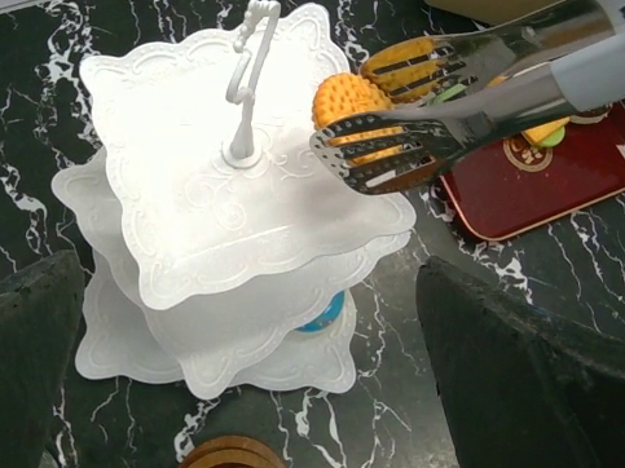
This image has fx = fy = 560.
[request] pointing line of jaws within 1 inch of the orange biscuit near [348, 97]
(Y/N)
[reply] N
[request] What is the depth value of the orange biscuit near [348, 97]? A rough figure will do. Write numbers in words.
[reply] ten inches
